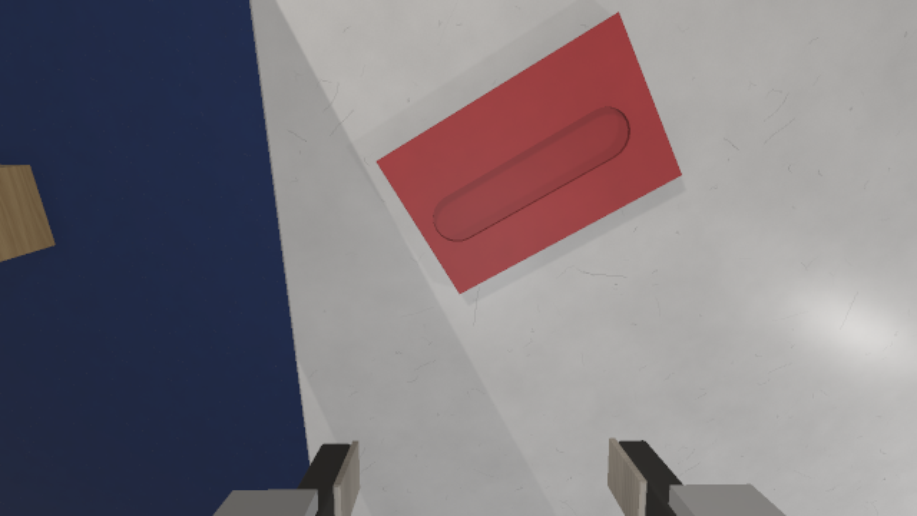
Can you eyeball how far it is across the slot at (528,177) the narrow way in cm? approx. 3.4 centimetres
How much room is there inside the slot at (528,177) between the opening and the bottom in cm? approx. 0.4 centimetres
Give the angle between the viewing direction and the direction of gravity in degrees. approx. 19°
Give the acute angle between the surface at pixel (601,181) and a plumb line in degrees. approx. 90°
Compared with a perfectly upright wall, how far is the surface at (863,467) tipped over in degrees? approx. 90°
